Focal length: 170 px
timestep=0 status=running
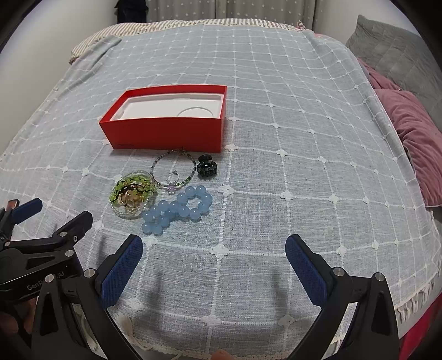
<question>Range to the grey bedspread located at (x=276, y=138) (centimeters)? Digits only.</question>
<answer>24.8</answer>
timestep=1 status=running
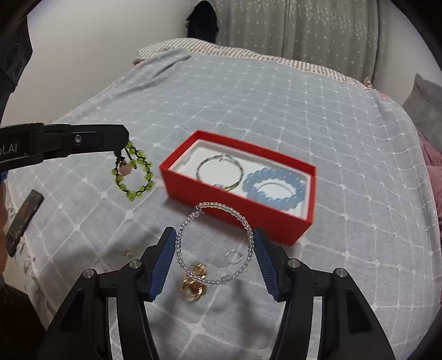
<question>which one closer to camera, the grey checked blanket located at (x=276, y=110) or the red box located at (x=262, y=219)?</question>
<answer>red box</answer>
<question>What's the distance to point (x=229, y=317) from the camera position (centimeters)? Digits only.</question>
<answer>12.7</answer>
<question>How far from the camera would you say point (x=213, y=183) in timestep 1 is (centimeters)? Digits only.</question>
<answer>20.2</answer>
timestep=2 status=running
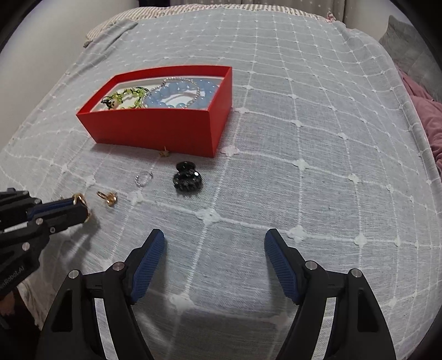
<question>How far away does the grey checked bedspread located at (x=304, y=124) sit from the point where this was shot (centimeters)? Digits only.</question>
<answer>18.8</answer>
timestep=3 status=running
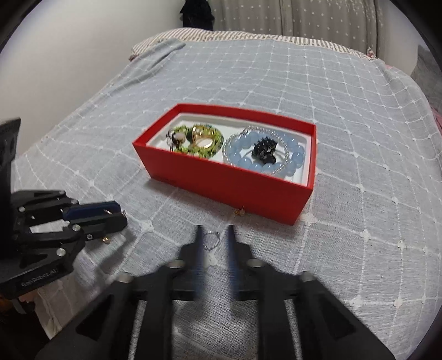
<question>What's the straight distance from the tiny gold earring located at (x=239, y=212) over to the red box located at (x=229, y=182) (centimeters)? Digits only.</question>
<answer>3.7</answer>
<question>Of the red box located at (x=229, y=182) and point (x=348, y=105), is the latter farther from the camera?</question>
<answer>yes</answer>
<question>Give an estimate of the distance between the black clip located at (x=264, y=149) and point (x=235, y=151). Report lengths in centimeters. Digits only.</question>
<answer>2.8</answer>
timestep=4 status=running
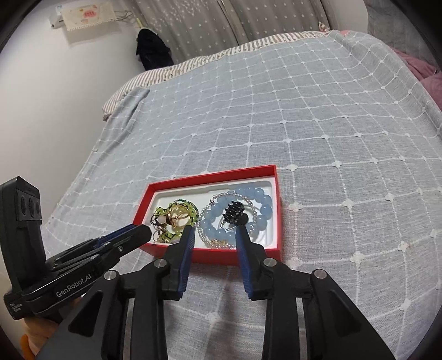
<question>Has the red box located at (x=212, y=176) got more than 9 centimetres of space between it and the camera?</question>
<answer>yes</answer>
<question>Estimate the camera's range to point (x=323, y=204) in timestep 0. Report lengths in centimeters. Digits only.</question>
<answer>18.3</answer>
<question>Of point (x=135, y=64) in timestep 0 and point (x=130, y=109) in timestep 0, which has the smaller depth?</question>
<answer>point (x=130, y=109) in timestep 0</answer>
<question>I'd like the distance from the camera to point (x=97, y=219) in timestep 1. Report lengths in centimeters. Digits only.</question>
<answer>19.4</answer>
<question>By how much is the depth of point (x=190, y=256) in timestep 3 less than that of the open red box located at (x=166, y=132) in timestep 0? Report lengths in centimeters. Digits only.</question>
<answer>11.8</answer>
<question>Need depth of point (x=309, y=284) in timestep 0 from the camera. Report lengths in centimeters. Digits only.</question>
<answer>6.8</answer>
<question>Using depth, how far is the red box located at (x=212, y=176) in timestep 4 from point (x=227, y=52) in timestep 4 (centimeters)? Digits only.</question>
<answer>78.0</answer>
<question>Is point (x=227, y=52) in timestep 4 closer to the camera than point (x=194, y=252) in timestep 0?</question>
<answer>no</answer>
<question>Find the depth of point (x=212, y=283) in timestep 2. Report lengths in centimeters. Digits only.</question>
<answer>10.7</answer>
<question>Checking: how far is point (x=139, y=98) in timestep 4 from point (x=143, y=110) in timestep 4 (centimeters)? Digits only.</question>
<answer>10.5</answer>
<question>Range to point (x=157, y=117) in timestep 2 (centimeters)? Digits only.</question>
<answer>13.2</answer>
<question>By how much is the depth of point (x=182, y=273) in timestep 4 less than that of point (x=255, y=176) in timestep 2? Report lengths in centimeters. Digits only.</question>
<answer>7.8</answer>
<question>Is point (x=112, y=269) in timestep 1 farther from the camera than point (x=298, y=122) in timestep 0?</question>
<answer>no</answer>
